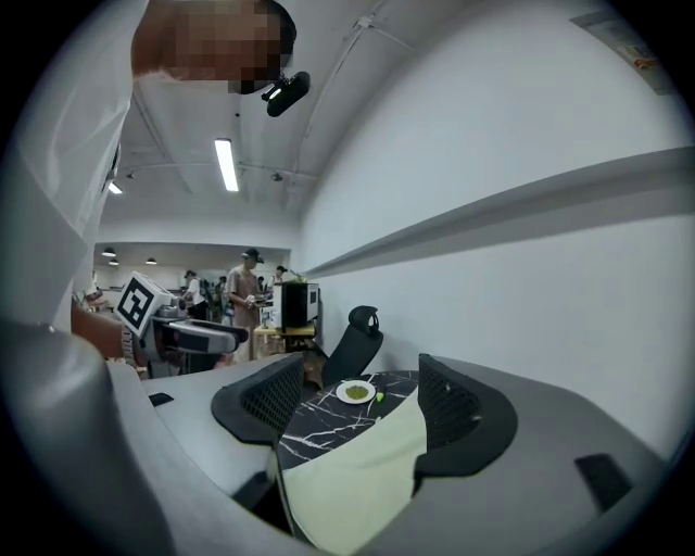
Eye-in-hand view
Prompt: Is pixel <363, 215> nearer the camera than the table located at <320, 412>, or is it the reverse?
Response: table located at <320, 412>

Prompt: Estimate the distance between the camera and pixel <257, 386>. Measure in millimeters. A rough figure will do. Just the number.
Response: 54

Prompt: Report the depth value at pixel <399, 136>. Measure in millimeters. A rough figure will do. Just the number.
Response: 874

Prompt: Camera-to-pixel <318, 362> range? Measure in millimeters. A rough figure will do. Just the number.
Response: 2265

Prompt: what depth is pixel <365, 211> at
Measure in millimeters. A rough figure will do. Just the number.
Response: 1253

Prompt: does pixel <476, 185> sit closer to the lens than pixel <375, 185> does
Response: yep

Prompt: I want to know how far the table located at <320, 412> is from pixel <375, 185>. Measure in millimeters. A rough figure will do. Just the number.
Response: 1362

